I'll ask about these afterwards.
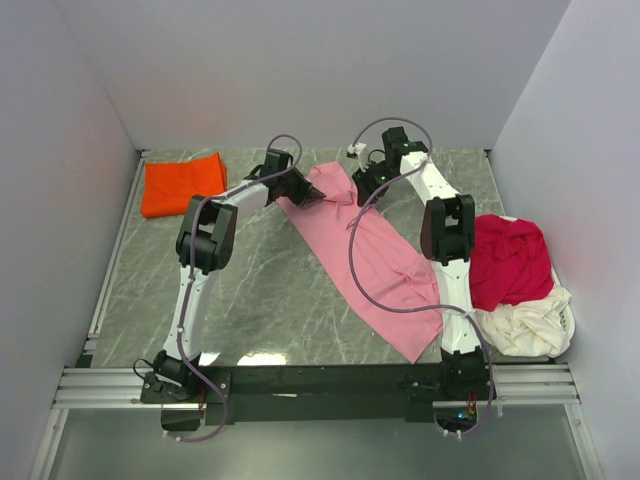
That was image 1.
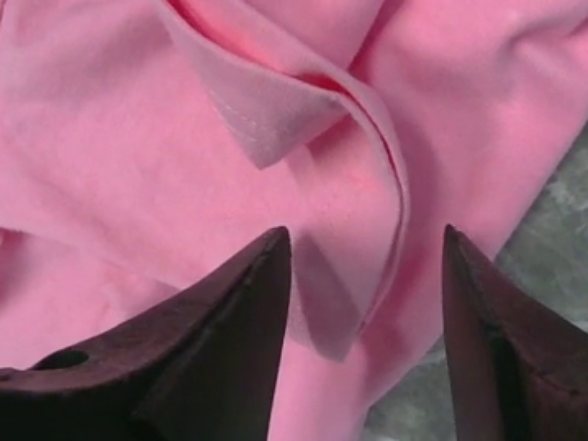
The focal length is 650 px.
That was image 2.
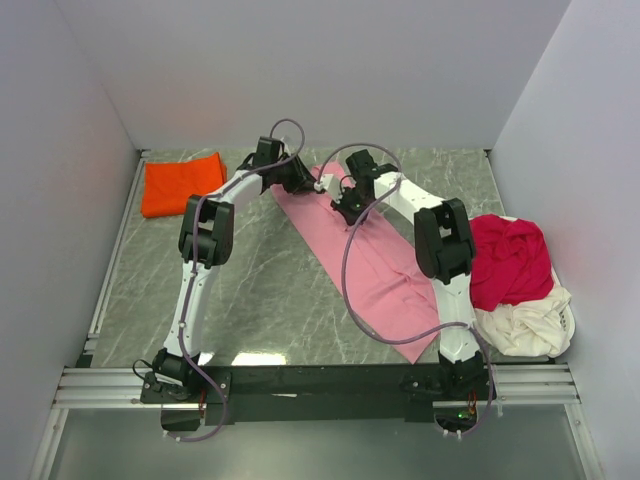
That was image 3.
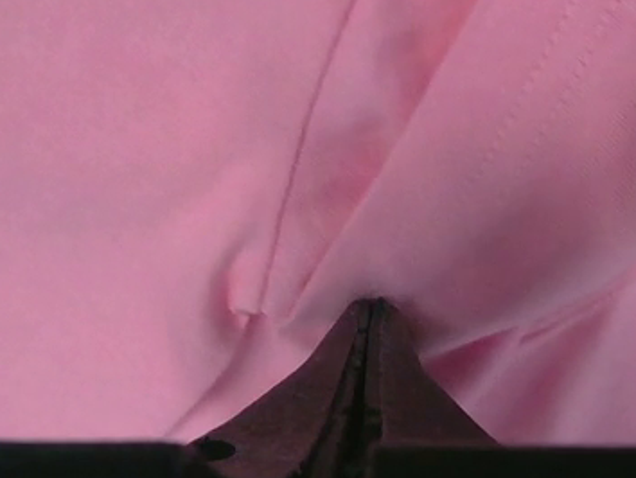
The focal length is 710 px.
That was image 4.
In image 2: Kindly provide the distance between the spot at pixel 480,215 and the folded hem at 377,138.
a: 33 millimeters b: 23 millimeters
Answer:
a
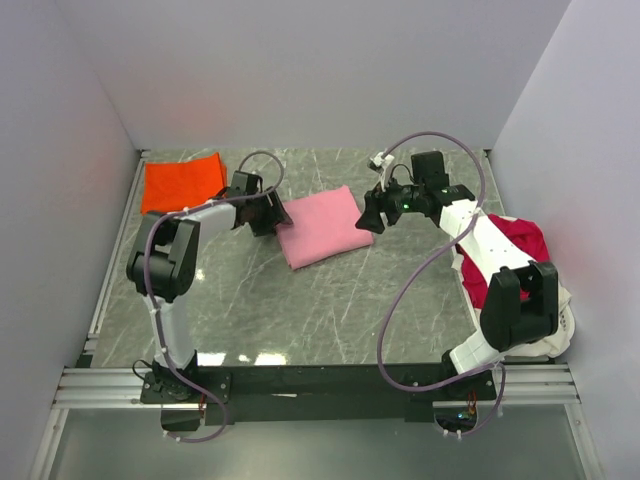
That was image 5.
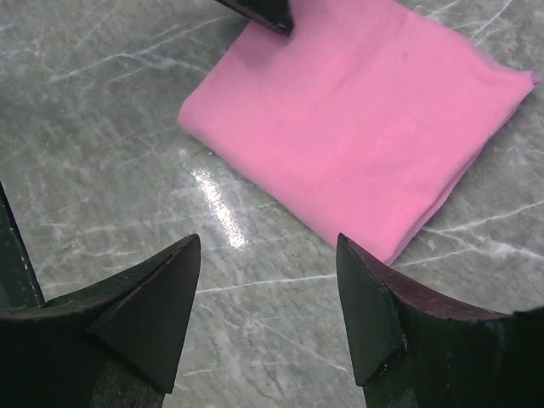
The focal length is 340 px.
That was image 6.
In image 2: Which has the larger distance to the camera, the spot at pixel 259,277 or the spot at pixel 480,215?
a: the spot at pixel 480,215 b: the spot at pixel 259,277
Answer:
a
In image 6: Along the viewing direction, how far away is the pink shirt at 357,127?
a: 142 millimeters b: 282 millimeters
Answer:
b
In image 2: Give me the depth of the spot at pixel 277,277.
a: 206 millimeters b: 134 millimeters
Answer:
b
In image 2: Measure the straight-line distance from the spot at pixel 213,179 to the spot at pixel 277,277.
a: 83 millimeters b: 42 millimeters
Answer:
b
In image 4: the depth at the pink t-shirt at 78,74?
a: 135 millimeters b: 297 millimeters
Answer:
a
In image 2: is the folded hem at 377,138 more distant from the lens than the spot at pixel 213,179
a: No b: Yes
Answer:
a
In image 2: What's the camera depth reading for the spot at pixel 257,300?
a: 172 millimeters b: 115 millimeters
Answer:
b
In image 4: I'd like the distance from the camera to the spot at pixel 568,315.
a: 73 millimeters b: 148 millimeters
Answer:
b
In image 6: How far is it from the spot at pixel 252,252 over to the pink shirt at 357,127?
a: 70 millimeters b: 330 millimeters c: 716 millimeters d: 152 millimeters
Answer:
d
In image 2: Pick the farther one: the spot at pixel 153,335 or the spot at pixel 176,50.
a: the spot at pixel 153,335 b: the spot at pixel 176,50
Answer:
b
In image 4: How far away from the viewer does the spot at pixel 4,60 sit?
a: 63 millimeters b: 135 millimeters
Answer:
b
